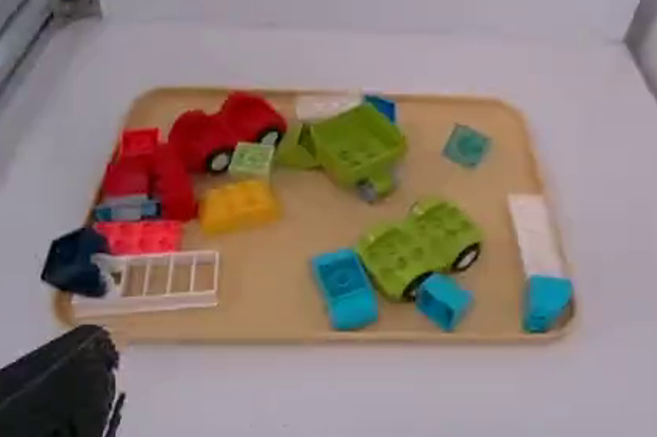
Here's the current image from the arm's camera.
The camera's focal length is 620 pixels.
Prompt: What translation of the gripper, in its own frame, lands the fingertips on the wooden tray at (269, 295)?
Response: Left: 10.2 centimetres, down: 23.3 centimetres, forward: 28.3 centimetres

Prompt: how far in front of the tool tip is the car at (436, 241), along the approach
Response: Approximately 32.0 centimetres

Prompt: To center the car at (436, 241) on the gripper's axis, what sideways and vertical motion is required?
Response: Right: 2.2 centimetres, down: 21.0 centimetres

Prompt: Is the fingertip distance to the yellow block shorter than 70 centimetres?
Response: Yes

